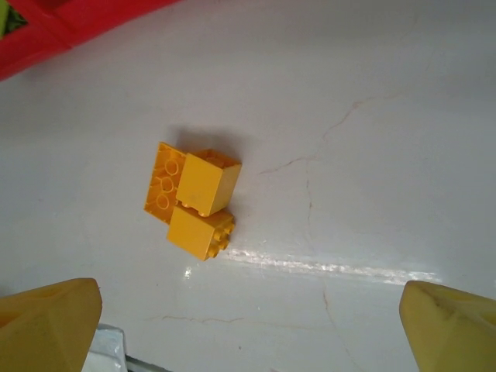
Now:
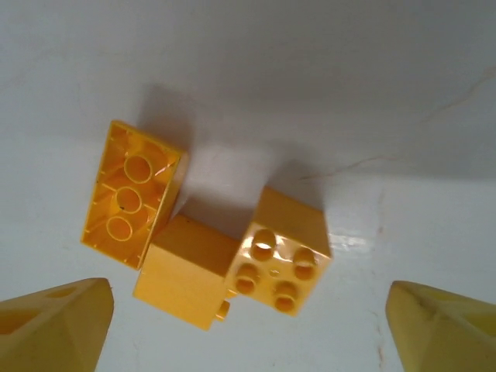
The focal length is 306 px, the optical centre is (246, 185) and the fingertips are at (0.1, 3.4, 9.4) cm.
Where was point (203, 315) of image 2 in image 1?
[201, 249]
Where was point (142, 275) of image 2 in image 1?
[170, 225]
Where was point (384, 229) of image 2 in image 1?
[313, 204]
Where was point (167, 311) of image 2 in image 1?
[183, 247]
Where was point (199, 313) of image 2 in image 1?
[199, 248]
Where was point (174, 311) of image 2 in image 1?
[187, 247]
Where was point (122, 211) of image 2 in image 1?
[164, 191]
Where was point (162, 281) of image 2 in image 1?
[180, 229]
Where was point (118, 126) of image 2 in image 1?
[163, 145]
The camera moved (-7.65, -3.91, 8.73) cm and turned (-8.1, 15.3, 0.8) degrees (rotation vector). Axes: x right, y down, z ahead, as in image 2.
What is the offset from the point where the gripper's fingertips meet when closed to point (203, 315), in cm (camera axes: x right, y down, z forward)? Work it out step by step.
Same point in image 1: (201, 249)
Lens distortion: small
Without the rotation = (201, 249) rotated by (8.1, -15.3, -0.8) degrees = (114, 209)
Parallax in y = 209 - 315 = -106 px
Pixels from centre = 209 - 185 = 24 px
Depth = (focal length * move down - pixels from centre * move ahead) / parallax = (306 * (-3.91) - 24 * 8.73) / (-106) = (-1196.46 - 209.52) / (-106) = -1405.98 / (-106) = 13.3 cm
Right of the camera = (x - centre x) * depth / focal length = (203 - 246) * 13.3 / 306 = -1.9 cm
Down from the camera = (y - centre y) * depth / focal length = (315 - 185) * 13.3 / 306 = 5.7 cm
Offset = (right, down, depth) - fingertips = (-1.9, 5.7, 13.3) - (0.1, 3.4, 9.4) = (-2.0, 2.3, 3.9) cm
Between the fingers? no
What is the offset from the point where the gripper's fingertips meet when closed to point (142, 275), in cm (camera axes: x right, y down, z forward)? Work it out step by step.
Same point in image 1: (170, 225)
Lens distortion: small
Without the rotation = (170, 225) rotated by (8.1, -15.3, -0.8) degrees = (76, 185)
Parallax in y = 185 - 275 = -90 px
Pixels from centre = 185 - 185 = 0 px
Depth = (focal length * move down - pixels from centre * move ahead) / parallax = (306 * (-3.91) - 0 * 8.73) / (-90) = (-1196.46 - 0) / (-90) = -1196.46 / (-90) = 13.3 cm
Right of the camera = (x - centre x) * depth / focal length = (142 - 246) * 13.3 / 306 = -4.5 cm
Down from the camera = (y - centre y) * depth / focal length = (275 - 185) * 13.3 / 306 = 3.9 cm
Offset = (right, down, depth) - fingertips = (-4.5, 3.9, 13.3) - (0.1, 3.4, 9.4) = (-4.6, 0.5, 3.9) cm
Between the fingers? no
